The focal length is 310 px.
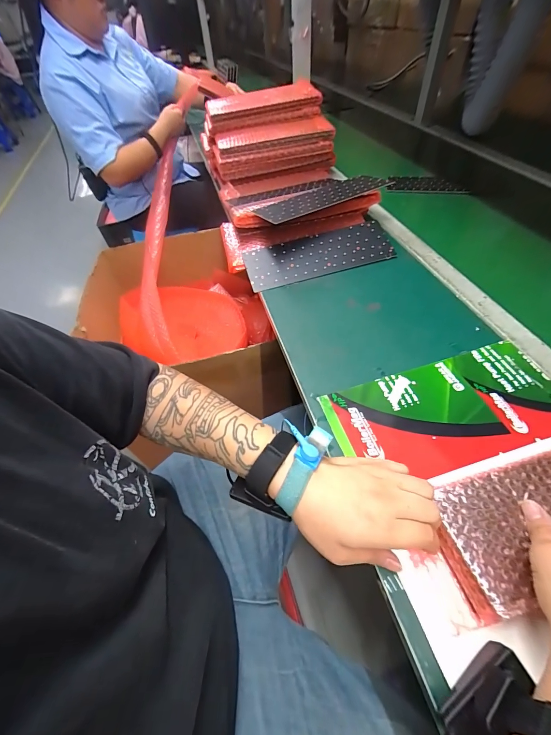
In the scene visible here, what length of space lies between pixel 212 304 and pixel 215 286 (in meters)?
0.193

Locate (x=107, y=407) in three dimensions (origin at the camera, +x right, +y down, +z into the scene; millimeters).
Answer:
(-158, 37, 285)

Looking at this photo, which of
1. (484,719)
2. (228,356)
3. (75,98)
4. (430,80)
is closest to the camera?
(484,719)

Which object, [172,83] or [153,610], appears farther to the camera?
[172,83]

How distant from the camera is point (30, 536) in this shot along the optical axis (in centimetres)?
16.3

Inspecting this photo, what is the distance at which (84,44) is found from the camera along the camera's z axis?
3.054 feet

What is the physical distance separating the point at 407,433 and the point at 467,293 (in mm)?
297

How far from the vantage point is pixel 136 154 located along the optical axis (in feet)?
3.569

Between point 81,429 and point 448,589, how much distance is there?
1.120 feet

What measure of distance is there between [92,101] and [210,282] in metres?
0.641

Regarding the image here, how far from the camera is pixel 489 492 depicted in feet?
0.974

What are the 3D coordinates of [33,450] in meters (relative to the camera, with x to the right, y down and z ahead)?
(-0.155, 0.053, 0.195)

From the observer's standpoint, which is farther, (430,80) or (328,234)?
(430,80)

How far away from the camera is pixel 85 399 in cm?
26.4

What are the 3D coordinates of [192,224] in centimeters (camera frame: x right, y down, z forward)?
(-41.1, -70.3, 149.9)

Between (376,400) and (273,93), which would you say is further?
(273,93)

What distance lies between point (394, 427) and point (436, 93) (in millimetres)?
1310

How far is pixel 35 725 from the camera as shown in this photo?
129 mm

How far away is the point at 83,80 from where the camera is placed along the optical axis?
3.056ft

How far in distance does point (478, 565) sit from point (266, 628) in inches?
10.23

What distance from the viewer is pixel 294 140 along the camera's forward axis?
0.758 m

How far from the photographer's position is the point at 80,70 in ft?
3.042

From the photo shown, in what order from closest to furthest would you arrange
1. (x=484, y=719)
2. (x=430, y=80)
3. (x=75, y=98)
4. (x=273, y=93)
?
1. (x=484, y=719)
2. (x=273, y=93)
3. (x=75, y=98)
4. (x=430, y=80)
